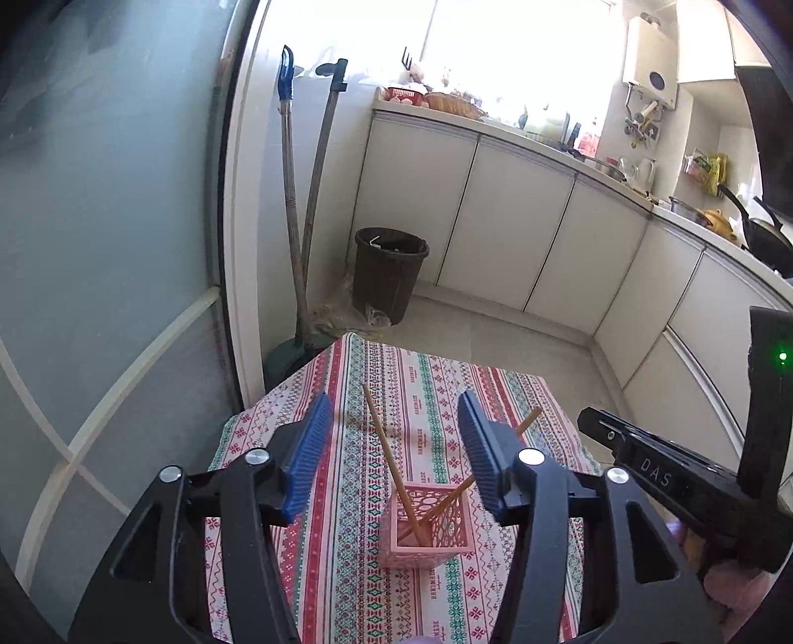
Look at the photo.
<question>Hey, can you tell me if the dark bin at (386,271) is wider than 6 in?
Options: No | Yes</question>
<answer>Yes</answer>
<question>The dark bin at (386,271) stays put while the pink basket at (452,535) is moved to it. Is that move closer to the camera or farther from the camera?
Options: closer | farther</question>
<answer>farther</answer>
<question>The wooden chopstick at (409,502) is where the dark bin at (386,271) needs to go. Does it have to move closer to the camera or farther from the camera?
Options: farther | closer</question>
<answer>closer</answer>
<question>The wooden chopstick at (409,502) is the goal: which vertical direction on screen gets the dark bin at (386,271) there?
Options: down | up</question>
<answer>down</answer>
